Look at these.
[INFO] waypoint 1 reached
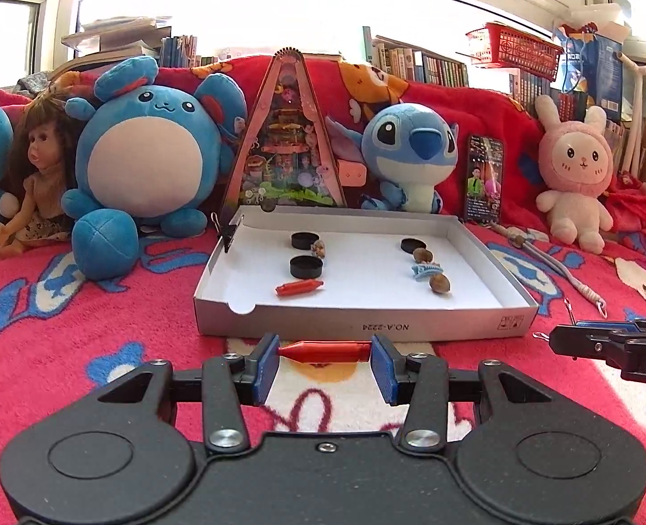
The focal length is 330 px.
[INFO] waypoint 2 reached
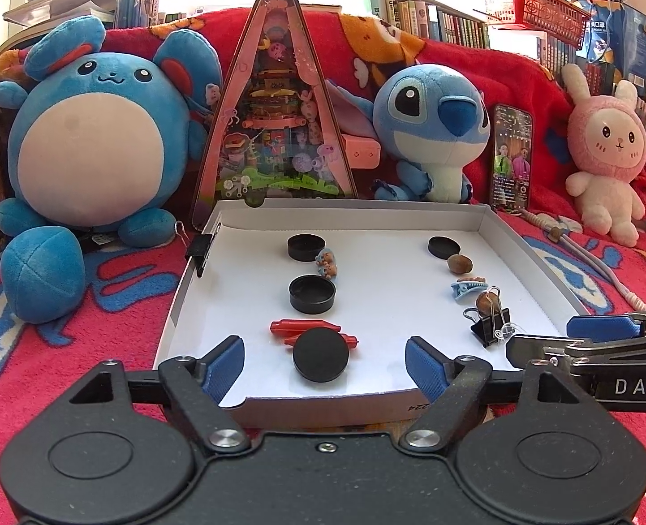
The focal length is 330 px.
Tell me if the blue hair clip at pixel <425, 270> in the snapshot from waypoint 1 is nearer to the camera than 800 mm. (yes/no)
yes
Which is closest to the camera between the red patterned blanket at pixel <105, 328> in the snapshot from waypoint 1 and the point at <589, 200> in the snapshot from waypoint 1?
the red patterned blanket at pixel <105, 328> in the snapshot from waypoint 1
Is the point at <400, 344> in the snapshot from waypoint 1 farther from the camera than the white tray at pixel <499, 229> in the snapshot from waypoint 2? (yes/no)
no
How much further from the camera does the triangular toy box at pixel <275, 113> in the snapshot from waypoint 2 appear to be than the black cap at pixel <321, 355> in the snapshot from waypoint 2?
114 mm
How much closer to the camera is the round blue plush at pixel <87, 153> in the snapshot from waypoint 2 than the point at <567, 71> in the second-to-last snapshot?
322 mm
